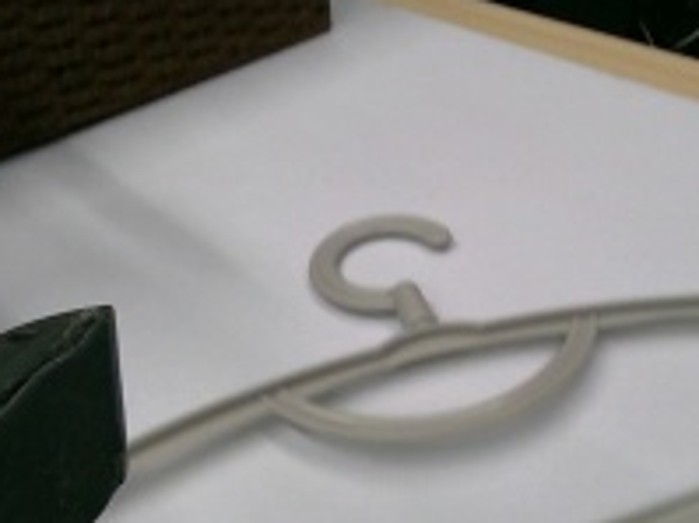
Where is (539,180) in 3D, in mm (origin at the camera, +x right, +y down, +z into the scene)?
(94, -40, 371)

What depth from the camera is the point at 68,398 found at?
0.080 metres

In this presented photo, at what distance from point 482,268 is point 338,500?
125 mm

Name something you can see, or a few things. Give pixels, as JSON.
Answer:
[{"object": "hanger", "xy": [553, 363]}]

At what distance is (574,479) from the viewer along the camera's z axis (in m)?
0.235

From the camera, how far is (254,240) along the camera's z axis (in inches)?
14.03

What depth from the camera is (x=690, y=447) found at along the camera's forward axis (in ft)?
0.784

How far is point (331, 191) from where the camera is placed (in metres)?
0.382

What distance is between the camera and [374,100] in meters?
0.455

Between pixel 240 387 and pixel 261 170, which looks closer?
pixel 240 387

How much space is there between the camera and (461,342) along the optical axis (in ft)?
0.930

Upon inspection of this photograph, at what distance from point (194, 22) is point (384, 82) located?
11.9 centimetres

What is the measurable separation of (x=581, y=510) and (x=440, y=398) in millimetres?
63

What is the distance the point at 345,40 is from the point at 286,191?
18.9 centimetres

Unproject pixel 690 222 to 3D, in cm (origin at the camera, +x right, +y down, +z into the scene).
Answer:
(15.3, -1.7, 33.1)

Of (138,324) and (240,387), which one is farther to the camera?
(138,324)

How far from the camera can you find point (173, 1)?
0.456m

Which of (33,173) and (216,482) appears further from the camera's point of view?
(33,173)
